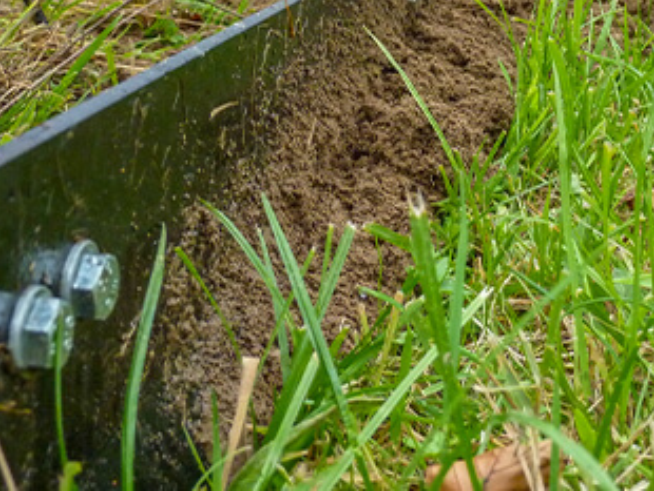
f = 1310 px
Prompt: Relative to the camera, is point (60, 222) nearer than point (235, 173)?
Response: yep

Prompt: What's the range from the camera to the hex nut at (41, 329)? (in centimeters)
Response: Depth: 39.5 cm.

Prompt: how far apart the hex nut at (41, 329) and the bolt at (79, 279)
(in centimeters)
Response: Looks like 2.3 cm.

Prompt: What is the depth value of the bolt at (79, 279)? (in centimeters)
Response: Maybe 41.3 cm.

